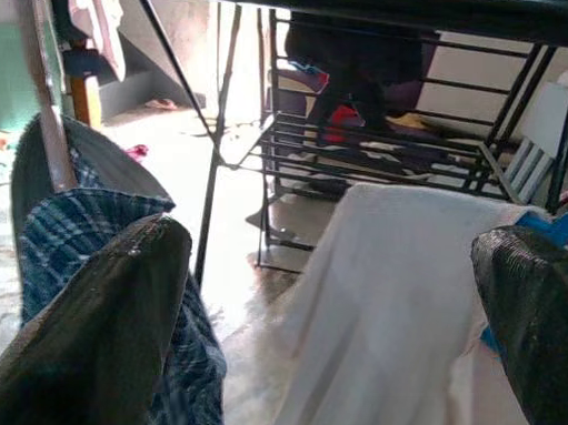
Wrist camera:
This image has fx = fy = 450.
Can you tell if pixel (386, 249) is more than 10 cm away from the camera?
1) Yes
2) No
1) Yes
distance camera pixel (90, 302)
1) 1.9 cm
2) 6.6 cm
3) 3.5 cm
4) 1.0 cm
2) 6.6 cm
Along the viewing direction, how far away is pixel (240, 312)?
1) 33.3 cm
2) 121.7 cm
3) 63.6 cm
2) 121.7 cm
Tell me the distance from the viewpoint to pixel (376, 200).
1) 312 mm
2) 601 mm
1) 312 mm
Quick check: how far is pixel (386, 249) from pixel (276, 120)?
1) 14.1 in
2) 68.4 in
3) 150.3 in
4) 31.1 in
4) 31.1 in
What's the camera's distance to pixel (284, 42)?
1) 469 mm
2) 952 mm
2) 952 mm
